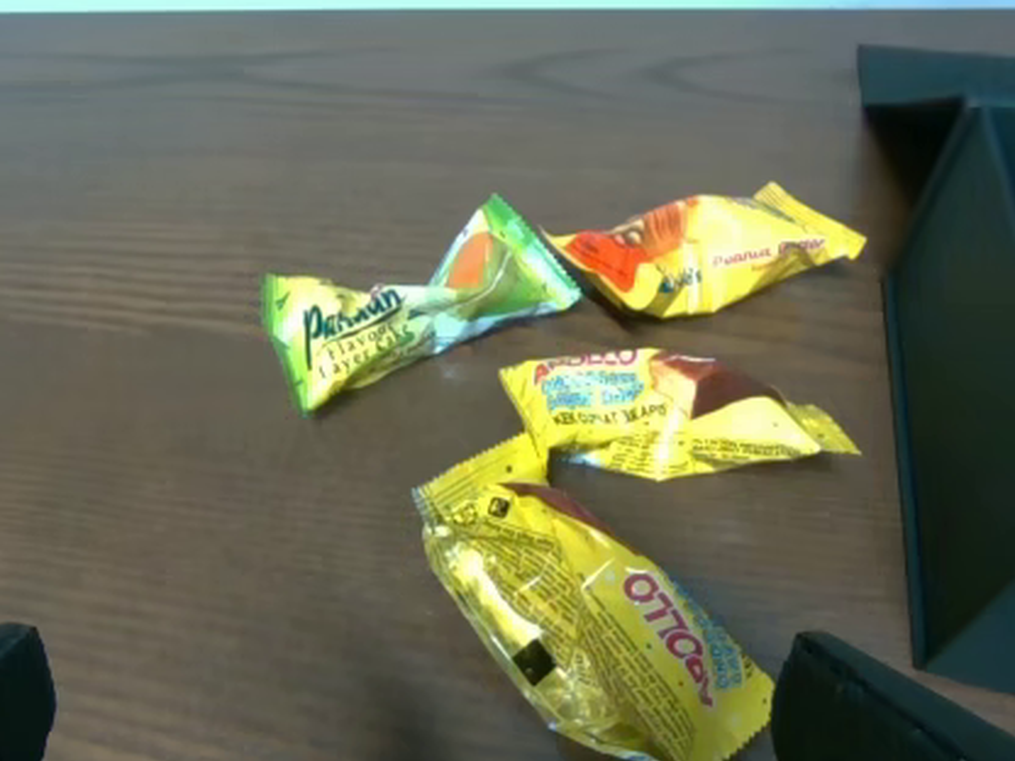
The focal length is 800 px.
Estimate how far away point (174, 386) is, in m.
0.318
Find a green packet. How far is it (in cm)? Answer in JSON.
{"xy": [347, 332], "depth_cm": 29.3}
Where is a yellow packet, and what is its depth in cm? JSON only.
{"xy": [635, 674], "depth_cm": 19.9}
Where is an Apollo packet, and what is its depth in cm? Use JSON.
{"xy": [652, 413], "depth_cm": 26.5}
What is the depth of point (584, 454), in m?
0.272
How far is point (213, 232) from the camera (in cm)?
39.2
